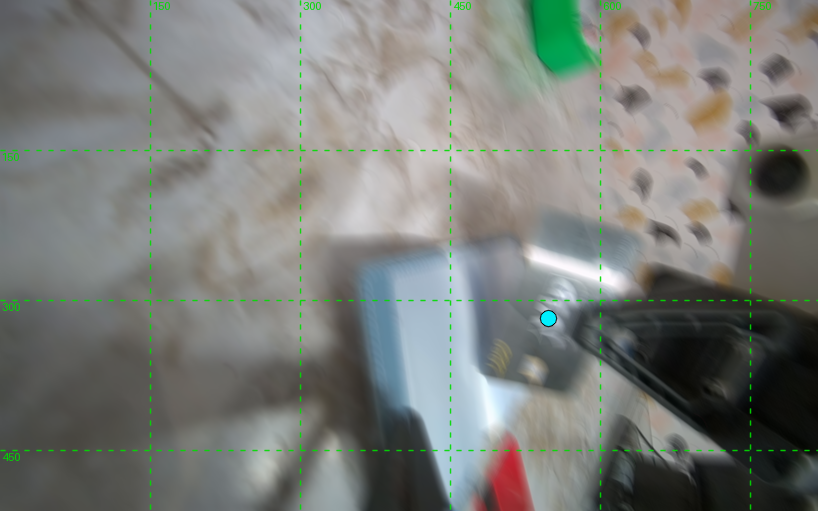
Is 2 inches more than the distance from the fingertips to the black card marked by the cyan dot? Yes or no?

no

